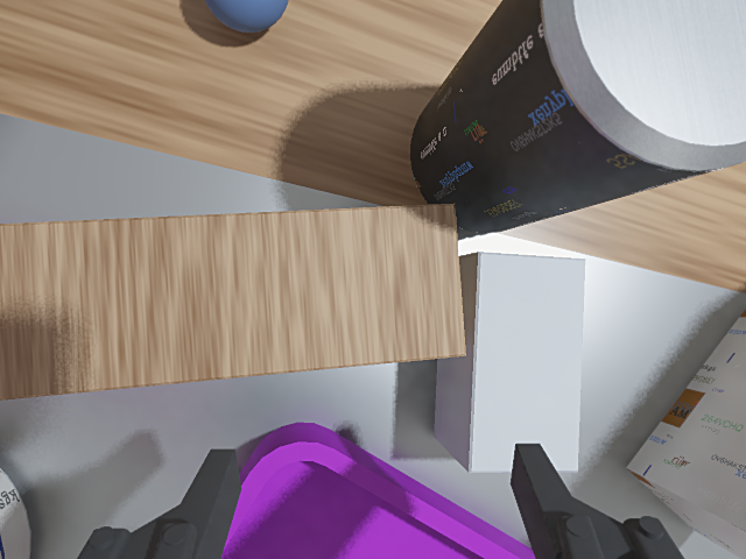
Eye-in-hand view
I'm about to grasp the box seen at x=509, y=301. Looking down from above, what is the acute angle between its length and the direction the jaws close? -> 86 deg
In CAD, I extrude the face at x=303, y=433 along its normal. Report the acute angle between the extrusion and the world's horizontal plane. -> 0 deg
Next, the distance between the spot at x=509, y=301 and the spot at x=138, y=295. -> 12 cm
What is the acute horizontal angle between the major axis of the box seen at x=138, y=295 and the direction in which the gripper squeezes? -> 3 deg
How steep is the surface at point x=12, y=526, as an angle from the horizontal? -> 90 deg
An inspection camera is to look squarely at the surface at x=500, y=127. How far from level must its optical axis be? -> 0 deg
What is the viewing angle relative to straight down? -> 9 deg
